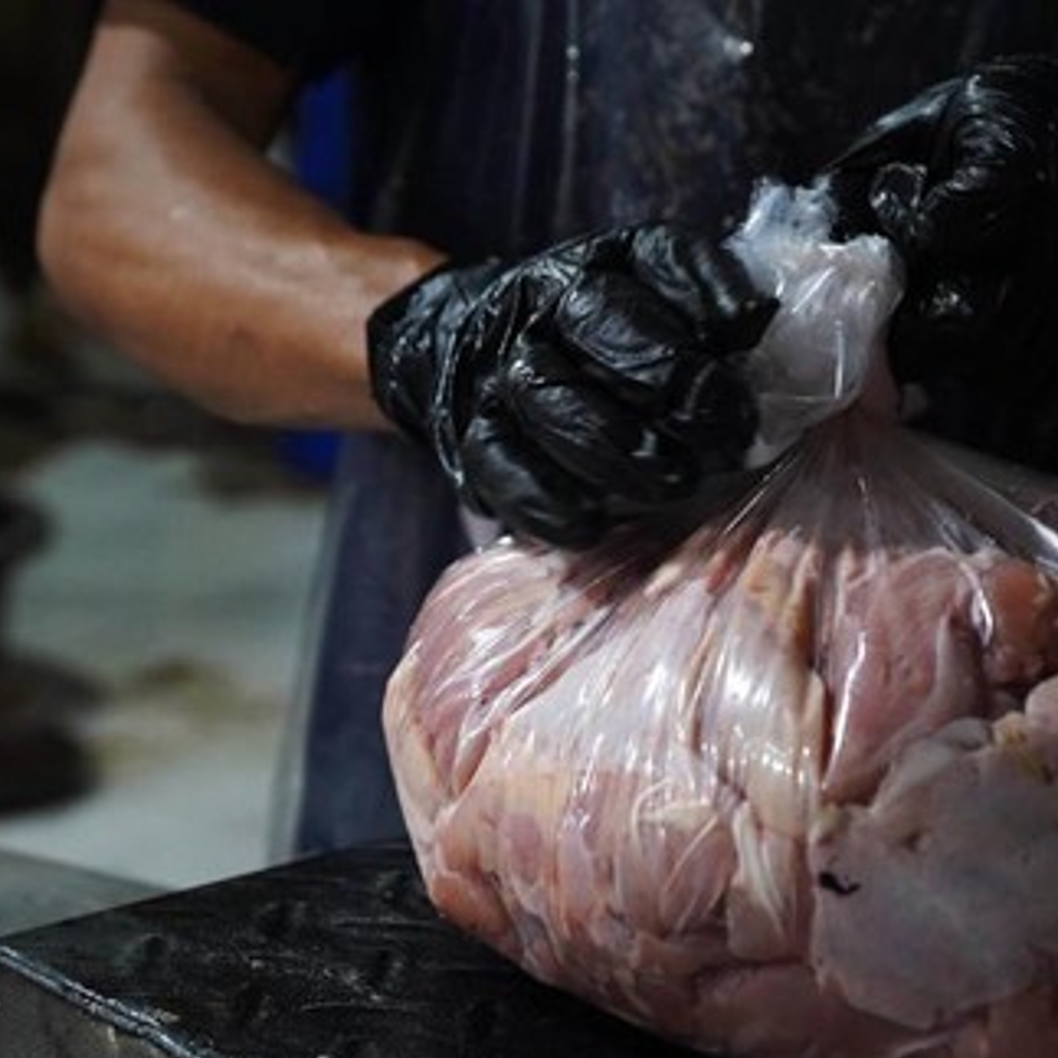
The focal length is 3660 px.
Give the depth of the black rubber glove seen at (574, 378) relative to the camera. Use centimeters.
119.5 centimeters

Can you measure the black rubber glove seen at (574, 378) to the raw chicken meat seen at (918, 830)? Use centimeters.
19.9 centimeters

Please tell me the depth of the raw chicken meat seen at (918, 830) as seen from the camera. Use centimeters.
111.9 centimeters

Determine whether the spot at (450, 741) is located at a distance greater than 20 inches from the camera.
Yes

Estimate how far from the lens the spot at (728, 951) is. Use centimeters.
114.1 centimeters

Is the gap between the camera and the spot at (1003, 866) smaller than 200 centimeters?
Yes

